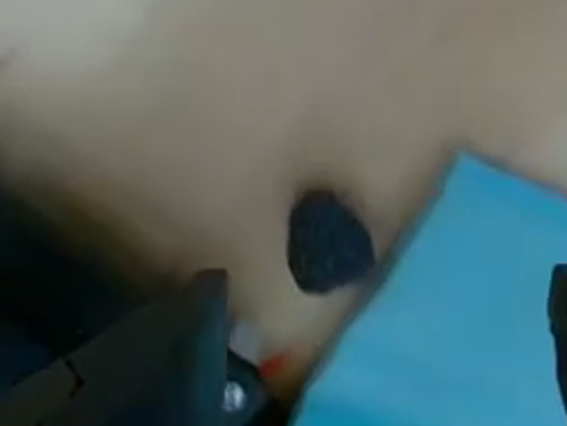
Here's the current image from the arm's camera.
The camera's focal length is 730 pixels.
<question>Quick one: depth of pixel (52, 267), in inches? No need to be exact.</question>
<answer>7in</answer>
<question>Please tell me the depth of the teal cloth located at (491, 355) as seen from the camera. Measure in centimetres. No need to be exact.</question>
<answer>20cm</answer>
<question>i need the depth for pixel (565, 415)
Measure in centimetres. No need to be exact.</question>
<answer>9cm</answer>
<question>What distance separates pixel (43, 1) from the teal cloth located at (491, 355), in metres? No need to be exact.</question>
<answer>0.14m</answer>
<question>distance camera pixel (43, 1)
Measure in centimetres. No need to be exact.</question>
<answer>17cm</answer>
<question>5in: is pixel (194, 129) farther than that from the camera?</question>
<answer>yes</answer>
